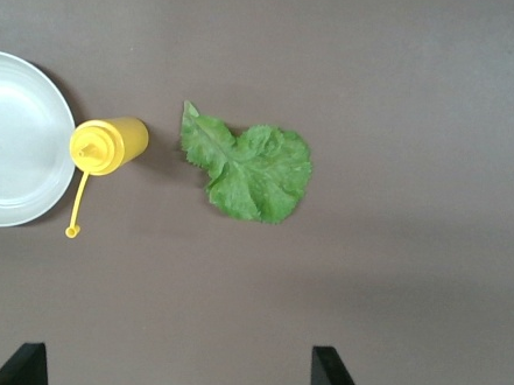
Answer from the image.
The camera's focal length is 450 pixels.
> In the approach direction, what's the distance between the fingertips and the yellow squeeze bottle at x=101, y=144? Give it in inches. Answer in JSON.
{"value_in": 8.6}
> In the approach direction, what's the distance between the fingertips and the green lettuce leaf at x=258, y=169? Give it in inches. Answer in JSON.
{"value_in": 14.0}
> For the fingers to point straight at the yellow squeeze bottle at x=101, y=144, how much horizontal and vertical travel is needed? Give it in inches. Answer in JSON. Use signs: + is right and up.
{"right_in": -3.1, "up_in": 2.9}
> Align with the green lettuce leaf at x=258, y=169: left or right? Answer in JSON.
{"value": "right"}
